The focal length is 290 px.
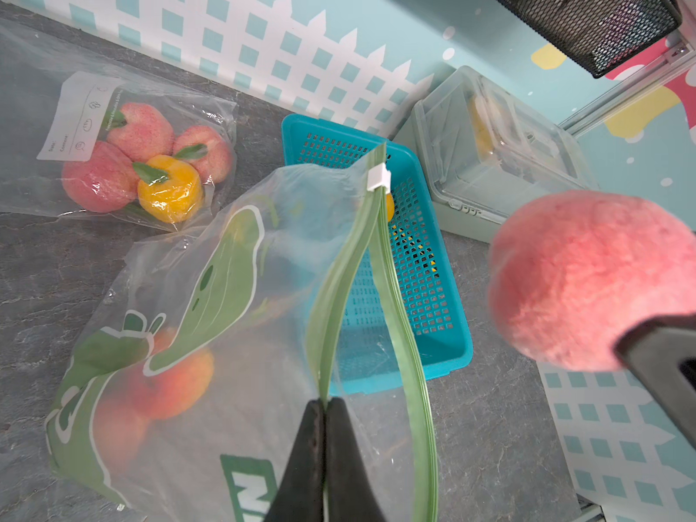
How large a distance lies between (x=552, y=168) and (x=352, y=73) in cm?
40.7

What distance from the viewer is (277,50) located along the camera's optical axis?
19.48 inches

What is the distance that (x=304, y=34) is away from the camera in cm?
48.0

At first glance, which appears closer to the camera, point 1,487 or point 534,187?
point 1,487

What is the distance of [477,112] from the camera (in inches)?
20.11

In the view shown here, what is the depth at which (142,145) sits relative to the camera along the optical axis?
32.4cm

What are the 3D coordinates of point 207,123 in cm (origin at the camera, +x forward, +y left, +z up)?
(38.7, 19.7, 18.0)

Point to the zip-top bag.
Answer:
(219, 289)

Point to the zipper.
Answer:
[347,281]

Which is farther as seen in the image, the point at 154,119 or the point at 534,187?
the point at 534,187

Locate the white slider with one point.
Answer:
(378, 178)

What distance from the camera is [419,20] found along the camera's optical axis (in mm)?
496

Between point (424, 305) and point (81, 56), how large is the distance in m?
0.61

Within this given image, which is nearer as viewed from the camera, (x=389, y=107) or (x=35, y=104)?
(x=35, y=104)

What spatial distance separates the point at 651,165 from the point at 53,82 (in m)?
1.02

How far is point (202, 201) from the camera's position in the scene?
349 mm

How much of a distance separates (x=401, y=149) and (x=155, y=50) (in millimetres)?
448

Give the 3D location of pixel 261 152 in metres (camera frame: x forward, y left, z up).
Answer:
(0.489, 0.150, 0.176)

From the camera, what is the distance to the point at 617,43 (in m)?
0.38

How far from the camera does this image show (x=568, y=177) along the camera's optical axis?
0.59m
